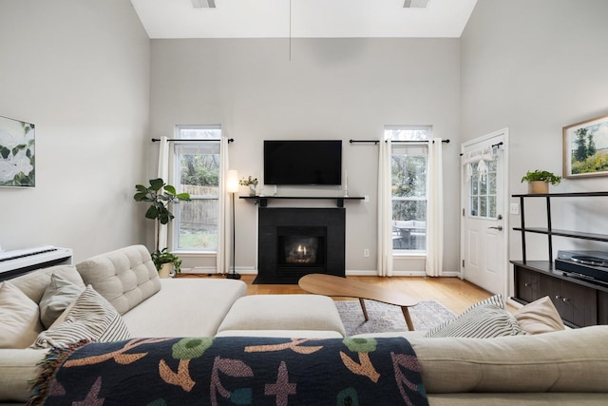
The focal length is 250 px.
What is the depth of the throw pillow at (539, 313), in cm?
93.6
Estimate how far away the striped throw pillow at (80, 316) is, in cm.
98.3
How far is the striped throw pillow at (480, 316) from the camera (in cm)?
95.5
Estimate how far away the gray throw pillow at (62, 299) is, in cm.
124.2
